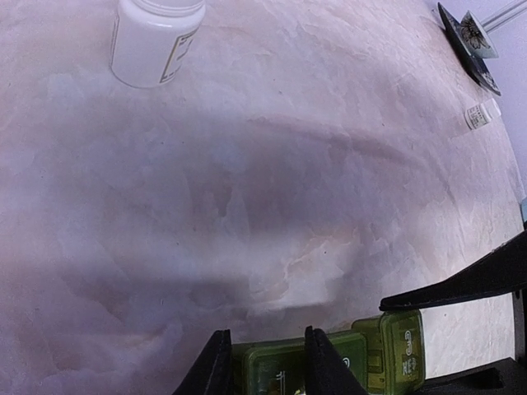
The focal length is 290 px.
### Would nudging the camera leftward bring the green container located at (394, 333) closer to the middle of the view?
No

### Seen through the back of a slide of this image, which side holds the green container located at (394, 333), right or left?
Left

